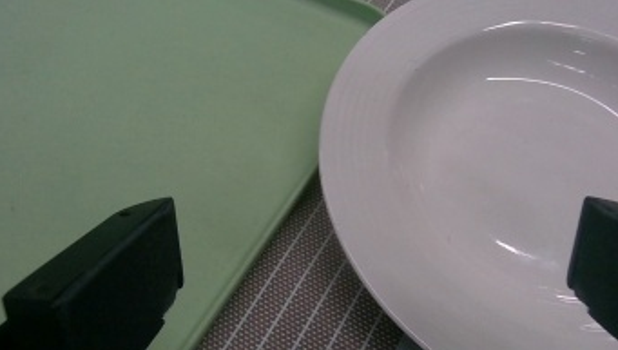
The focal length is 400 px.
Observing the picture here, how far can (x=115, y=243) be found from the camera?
71 mm

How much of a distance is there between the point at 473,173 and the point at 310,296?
0.322 ft

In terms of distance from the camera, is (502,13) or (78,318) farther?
(502,13)

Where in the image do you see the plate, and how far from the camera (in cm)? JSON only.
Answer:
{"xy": [533, 151], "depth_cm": 19.1}

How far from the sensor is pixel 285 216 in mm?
186

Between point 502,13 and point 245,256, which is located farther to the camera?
point 502,13

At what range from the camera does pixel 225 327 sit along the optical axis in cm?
17.2

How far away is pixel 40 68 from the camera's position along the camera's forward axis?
9.90 inches

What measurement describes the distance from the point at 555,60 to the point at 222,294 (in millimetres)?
208

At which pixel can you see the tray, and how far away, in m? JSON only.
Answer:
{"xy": [116, 86], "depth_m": 0.241}

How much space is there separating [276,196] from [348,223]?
5.3 centimetres

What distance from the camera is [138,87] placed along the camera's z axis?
0.239 metres

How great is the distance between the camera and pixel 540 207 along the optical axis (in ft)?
0.585

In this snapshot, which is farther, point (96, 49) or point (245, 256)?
point (96, 49)

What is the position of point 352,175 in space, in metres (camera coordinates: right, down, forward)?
(0.019, 0.000, 0.169)

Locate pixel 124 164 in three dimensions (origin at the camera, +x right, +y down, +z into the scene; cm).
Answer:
(-9.7, -0.6, 21.5)

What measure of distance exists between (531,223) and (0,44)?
12.87 inches

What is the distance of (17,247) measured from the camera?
0.197 metres

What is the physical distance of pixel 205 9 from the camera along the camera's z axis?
0.265 meters
